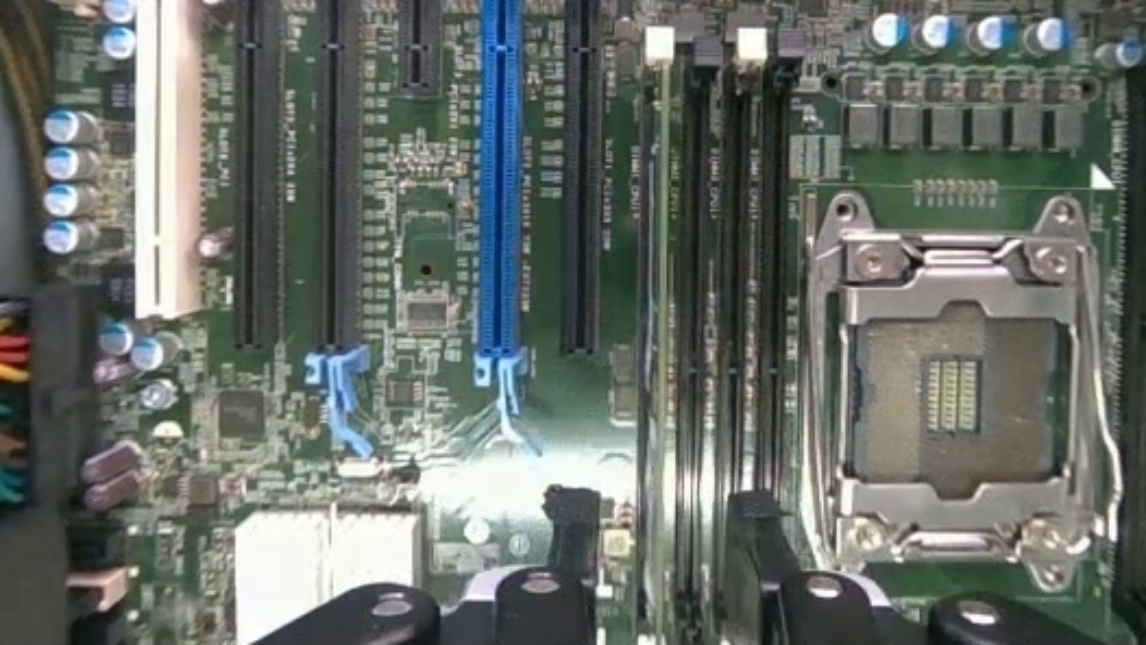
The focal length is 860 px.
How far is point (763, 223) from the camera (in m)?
0.219
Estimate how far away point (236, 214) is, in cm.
21.0
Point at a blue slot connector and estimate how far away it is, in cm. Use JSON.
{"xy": [500, 127], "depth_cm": 21.3}
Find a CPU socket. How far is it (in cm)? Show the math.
Position in the image: (955, 406)
Opposite edges: (957, 559), (964, 234)
Apparent size = √((964 − 957)² + (559 − 234)²) = 325 px
Real size ≈ 8.3 cm
Distance from the camera = focal length × real size / apparent size = 860 × 8.3 / 325 = 22.0 cm
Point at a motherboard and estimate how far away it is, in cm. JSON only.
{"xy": [663, 166], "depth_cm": 21.6}
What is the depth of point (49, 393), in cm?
19.8
